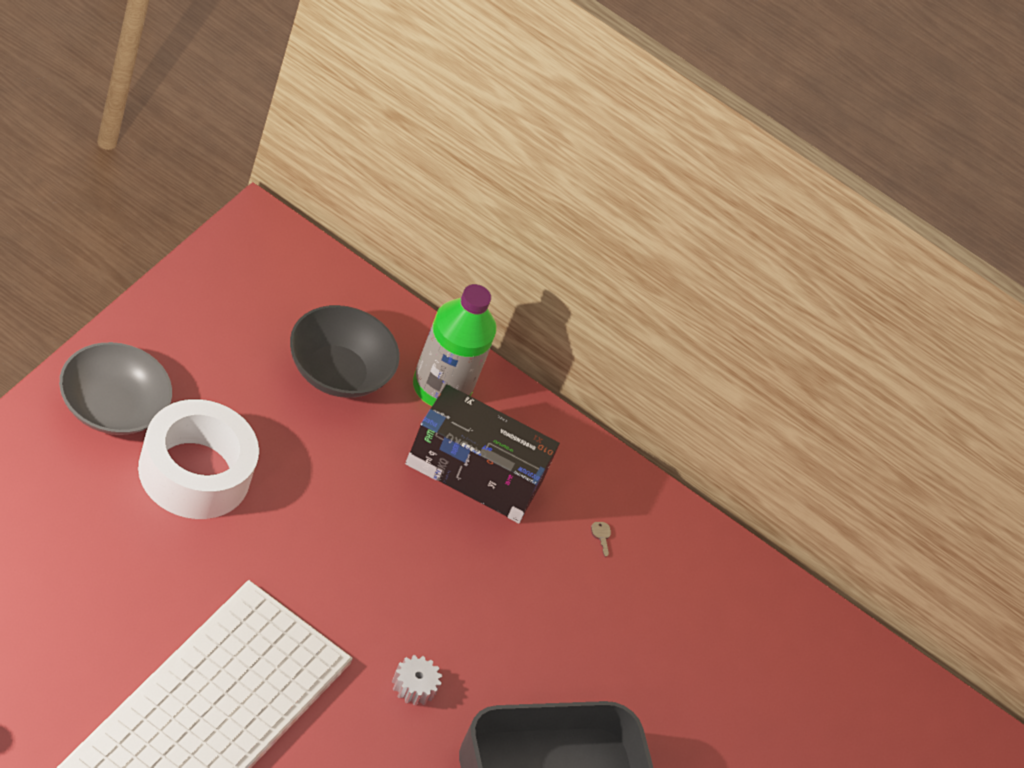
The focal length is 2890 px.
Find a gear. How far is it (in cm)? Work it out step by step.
Position in the image: (416, 680)
Opposite edges: (396, 671), (437, 690)
Size in the image = sqrt((437 - 396)^2 + (690 - 671)^2) = 45 px
Physical size: about 4.4 cm
Distance from the camera = focal length * physical size / size in the image = 2890 * 4.4 / 45 = 282.6 cm
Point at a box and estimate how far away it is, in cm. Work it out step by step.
Position in the image: (482, 453)
Opposite edges: (422, 421), (541, 483)
Size in the image = sqrt((541 - 422)^2 + (483 - 421)^2) = 134 px
Physical size: about 13.7 cm
Distance from the camera = focal length * physical size / size in the image = 2890 * 13.7 / 134 = 295.5 cm
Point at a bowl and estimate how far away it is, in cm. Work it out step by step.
Position in the image: (343, 351)
Opposite edges: (291, 351), (398, 351)
Size in the image = 398 - 291 = 107 px
Physical size: about 11.3 cm
Distance from the camera = focal length * physical size / size in the image = 2890 * 11.3 / 107 = 305.2 cm
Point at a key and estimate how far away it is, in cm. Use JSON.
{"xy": [601, 534], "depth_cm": 300.9}
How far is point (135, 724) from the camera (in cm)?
270.9
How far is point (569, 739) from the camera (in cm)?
284.2
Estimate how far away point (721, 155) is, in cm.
279.9
